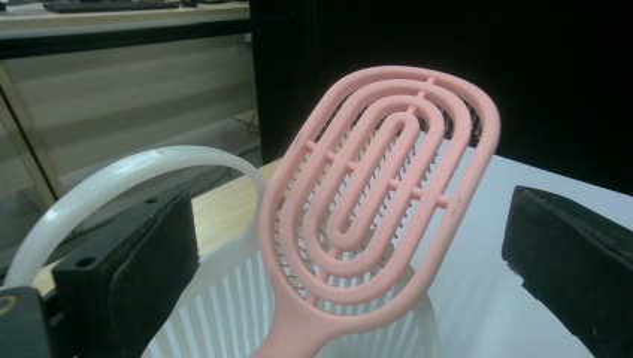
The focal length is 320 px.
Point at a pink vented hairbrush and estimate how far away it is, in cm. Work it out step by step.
Location: (368, 179)
Edges: (274, 178), (443, 258)
Size in pixels = sqrt((443 - 274)^2 + (258 - 178)^2) = 187 px
True size ≈ 6.7 cm
Depth = focal length * true size / size in pixels = 320 * 6.7 / 187 = 11.5 cm
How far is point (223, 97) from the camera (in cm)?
145.5
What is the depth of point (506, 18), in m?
0.757
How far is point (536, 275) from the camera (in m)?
0.070
